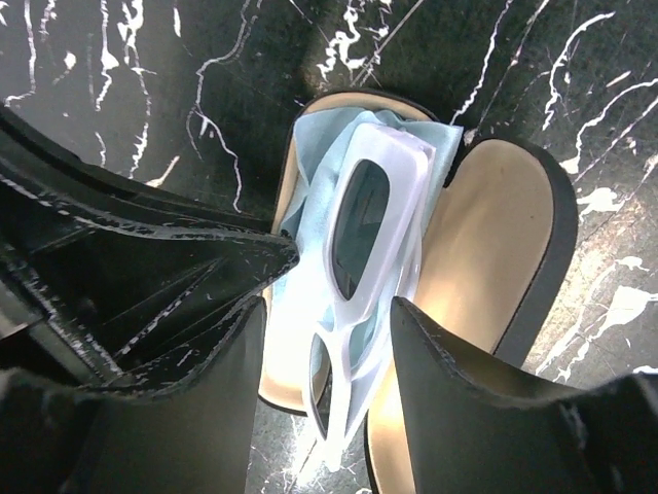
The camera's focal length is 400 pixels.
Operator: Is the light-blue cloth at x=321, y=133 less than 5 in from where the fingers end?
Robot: Yes
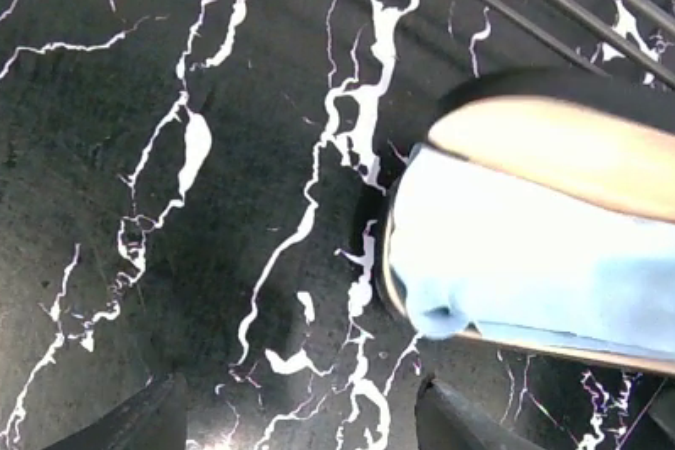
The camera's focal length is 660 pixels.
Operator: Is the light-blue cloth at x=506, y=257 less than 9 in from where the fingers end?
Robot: Yes
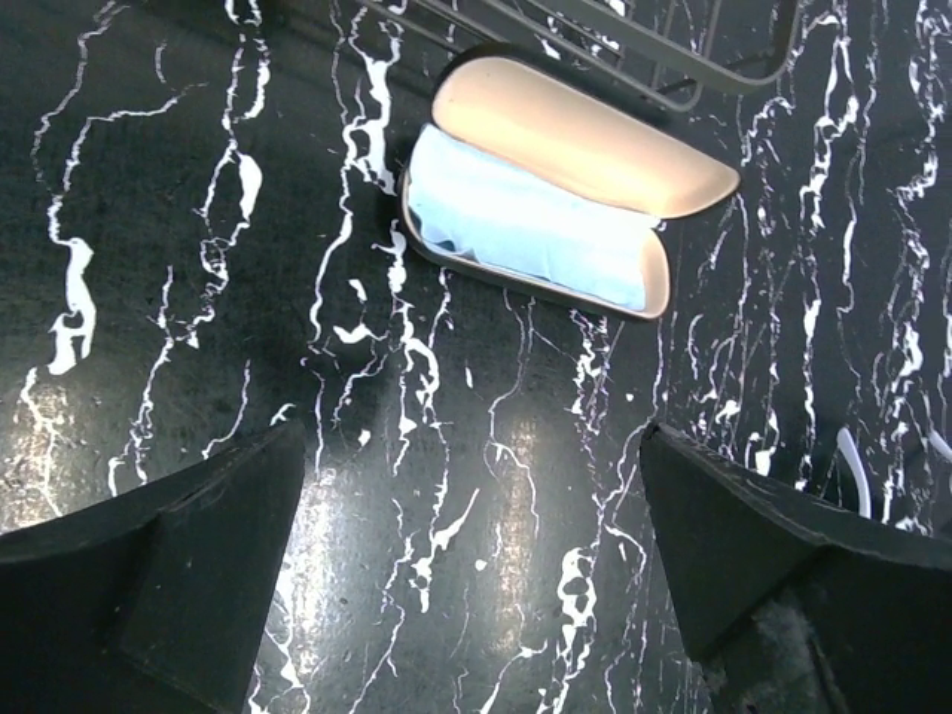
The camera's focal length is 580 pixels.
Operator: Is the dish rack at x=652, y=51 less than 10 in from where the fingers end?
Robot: Yes
